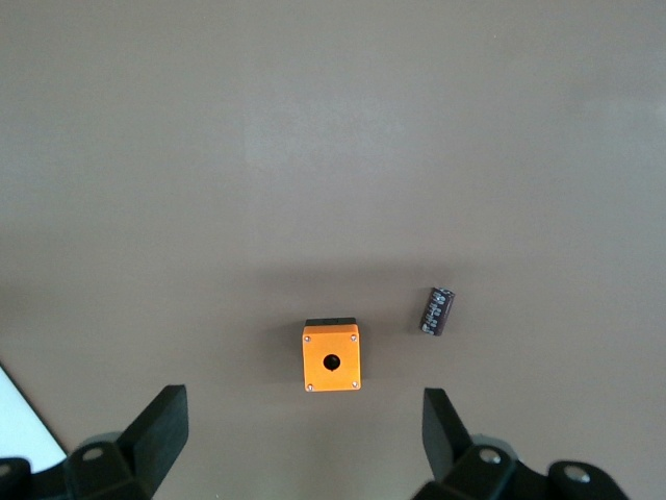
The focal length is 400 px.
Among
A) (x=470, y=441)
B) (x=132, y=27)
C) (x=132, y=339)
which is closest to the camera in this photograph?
(x=470, y=441)

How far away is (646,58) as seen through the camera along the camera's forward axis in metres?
0.517

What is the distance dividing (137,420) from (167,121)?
48.7 centimetres

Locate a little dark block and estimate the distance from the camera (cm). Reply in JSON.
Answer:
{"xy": [439, 310], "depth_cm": 54.2}

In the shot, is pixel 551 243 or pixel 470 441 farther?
pixel 551 243

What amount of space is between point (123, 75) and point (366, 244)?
38.7 cm

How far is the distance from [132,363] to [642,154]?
2.514 feet

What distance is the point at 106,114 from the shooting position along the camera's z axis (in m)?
0.524

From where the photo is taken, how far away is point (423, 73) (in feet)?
1.701

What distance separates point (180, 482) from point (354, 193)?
51.1 cm

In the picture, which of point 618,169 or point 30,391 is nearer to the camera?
point 618,169

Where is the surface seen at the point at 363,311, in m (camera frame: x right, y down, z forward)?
(0.039, 0.085, 0.569)

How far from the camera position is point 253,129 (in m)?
0.529

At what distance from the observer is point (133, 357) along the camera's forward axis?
0.578 m

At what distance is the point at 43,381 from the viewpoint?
1.914 feet

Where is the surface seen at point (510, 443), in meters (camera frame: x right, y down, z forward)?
(0.264, 0.289, 0.603)

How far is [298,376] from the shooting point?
584 mm

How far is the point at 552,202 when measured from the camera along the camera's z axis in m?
0.546
